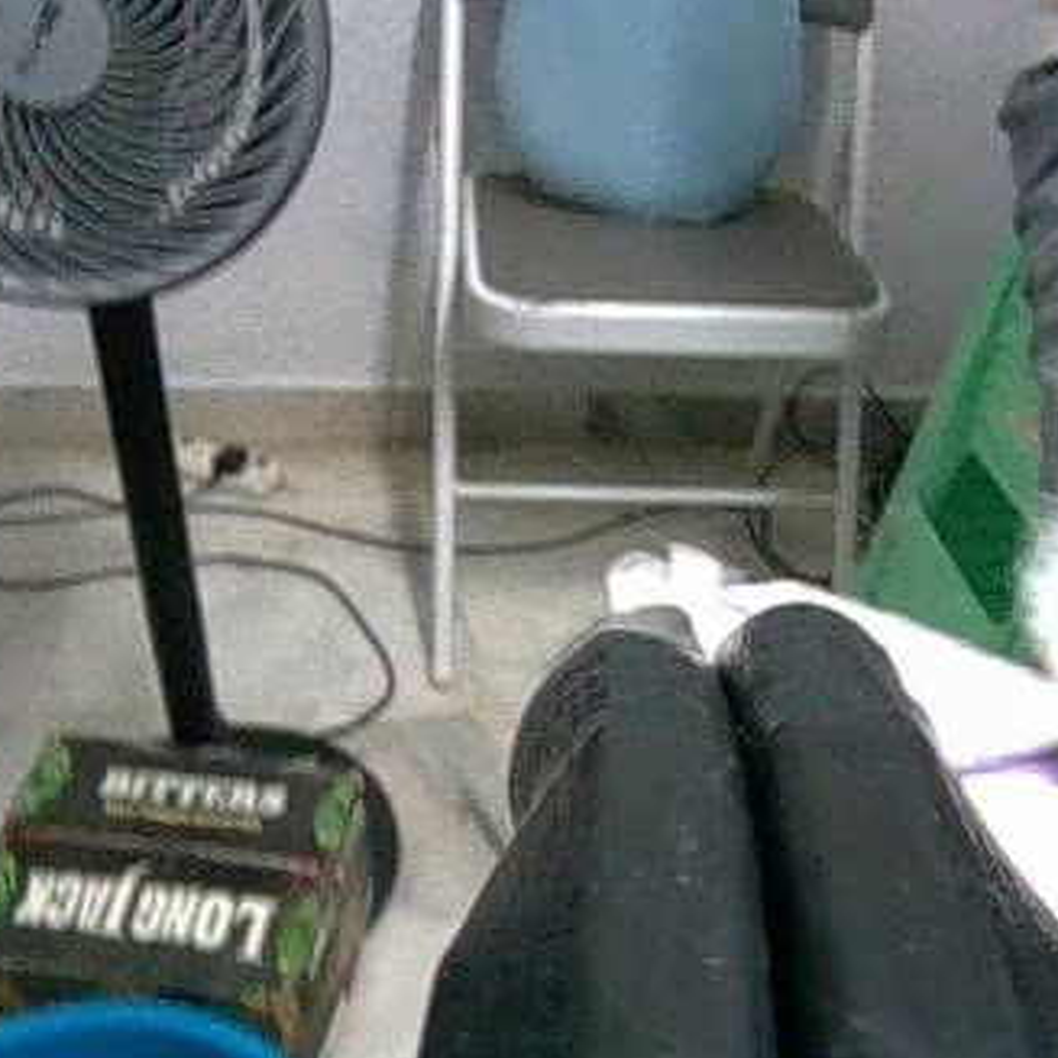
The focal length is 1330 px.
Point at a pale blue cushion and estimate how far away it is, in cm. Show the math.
Location: (684, 33)
Endpoints: (506, 17), (797, 17)
Size in pixels = 797 - 506 = 291 px
Actual size ≈ 26.4 cm
Distance = focal length · actual size / size in pixels = 1330 · 26.4 / 291 = 120.7 cm
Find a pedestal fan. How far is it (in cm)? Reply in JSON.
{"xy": [30, 33], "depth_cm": 61.2}
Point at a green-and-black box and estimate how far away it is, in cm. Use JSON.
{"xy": [205, 881], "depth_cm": 88.3}
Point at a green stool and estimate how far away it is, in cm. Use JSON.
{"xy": [965, 496], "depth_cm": 100.1}
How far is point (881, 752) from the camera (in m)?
0.073
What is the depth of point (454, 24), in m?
1.192
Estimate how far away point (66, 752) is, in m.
0.945
